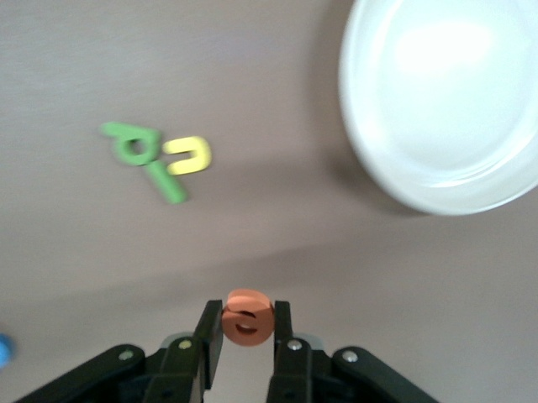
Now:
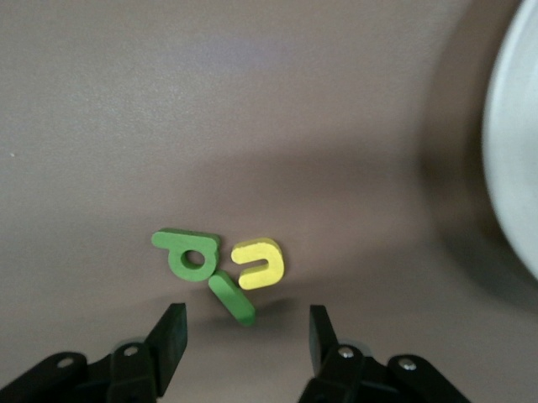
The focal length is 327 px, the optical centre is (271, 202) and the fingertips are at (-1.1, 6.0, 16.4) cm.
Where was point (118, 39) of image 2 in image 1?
out of view
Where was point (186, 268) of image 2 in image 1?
[129, 153]
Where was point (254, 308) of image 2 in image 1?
[181, 192]
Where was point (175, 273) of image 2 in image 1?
[120, 156]
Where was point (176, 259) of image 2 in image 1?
[121, 146]
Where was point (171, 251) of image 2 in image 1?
[118, 138]
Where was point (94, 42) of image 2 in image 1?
out of view
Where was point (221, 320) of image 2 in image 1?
[154, 200]
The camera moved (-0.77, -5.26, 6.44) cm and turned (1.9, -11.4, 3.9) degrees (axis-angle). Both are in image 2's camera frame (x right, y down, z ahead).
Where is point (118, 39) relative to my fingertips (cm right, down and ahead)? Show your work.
In image 1: out of view, so can't triangulate
Depth: about 14.8 cm
Right of the camera = (x - centre x) * depth / focal length = (118 - 271) * 14.8 / 327 = -6.9 cm
Down from the camera = (y - centre y) * depth / focal length = (39 - 202) * 14.8 / 327 = -7.4 cm
Offset = (right, down, depth) - fingertips = (-6.9, -7.4, 14.8) - (-1.1, 6.0, 16.4) = (-5.8, -13.4, -1.6) cm
Would the fingertips close on that exact spot? no
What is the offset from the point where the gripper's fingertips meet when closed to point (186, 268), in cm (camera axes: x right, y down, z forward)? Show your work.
In image 1: (129, 153)
Lens distortion: small
Without the rotation = (129, 153) rotated by (-1.9, 11.4, -3.9) degrees = (199, 174)
Shift in y = 174 - 268 = -94 px
Pixels from centre = 174 - 202 = -28 px
Depth = (focal length * move down - pixels from centre * move ahead) / shift = (327 * (-5.26) - (-28) * 6.44) / (-94) = (-1720.02 - (-180.32)) / (-94) = -1539.7 / (-94) = 16.4 cm
Right of the camera = (x - centre x) * depth / focal length = (186 - 271) * 16.4 / 327 = -4.3 cm
Down from the camera = (y - centre y) * depth / focal length = (268 - 202) * 16.4 / 327 = 3.3 cm
Offset = (right, down, depth) - fingertips = (-4.3, 3.3, 16.4) - (-1.1, 6.0, 16.4) = (-3.2, -2.7, 0.0) cm
Would the fingertips close on that exact spot? no
